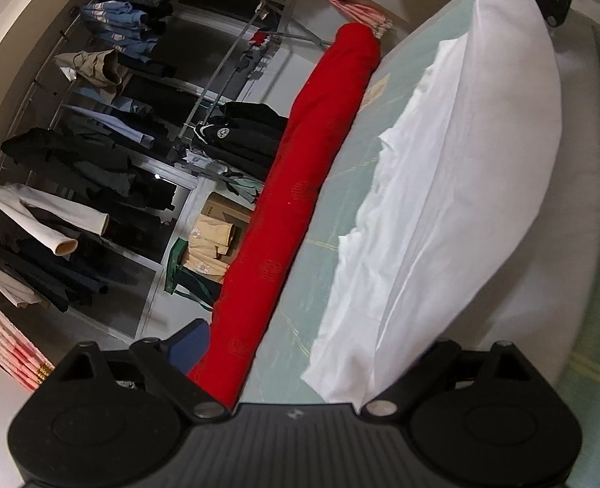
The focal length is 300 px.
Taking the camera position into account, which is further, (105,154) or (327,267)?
(105,154)

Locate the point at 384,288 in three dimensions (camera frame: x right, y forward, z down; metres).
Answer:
(0.074, 0.248, 0.039)

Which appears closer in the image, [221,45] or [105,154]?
[105,154]

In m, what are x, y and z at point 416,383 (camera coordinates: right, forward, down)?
(0.031, 0.066, 0.036)

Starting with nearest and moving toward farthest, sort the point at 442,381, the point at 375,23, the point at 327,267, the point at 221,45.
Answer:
the point at 442,381, the point at 327,267, the point at 375,23, the point at 221,45

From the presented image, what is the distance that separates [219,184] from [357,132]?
5.463 feet

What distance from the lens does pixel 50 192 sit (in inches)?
57.17

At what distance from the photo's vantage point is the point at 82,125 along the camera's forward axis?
1526mm

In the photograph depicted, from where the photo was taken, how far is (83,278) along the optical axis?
1534mm

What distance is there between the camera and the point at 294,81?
2.208 metres

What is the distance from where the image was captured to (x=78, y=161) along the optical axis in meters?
1.405

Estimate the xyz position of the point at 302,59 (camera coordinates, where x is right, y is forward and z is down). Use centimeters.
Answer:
(2.7, 219.2, -161.2)

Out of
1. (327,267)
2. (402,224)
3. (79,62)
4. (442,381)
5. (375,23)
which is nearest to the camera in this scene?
(442,381)

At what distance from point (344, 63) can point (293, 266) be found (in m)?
0.568

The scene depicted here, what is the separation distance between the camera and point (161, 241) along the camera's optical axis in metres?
2.203

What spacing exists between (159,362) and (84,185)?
1.651 metres

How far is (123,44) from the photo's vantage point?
1.355 metres

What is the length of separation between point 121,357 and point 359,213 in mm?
334

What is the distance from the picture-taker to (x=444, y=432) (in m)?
0.045

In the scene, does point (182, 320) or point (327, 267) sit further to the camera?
point (182, 320)

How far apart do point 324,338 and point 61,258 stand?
1.998m

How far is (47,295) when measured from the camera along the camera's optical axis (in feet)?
4.432

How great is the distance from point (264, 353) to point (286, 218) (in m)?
0.294
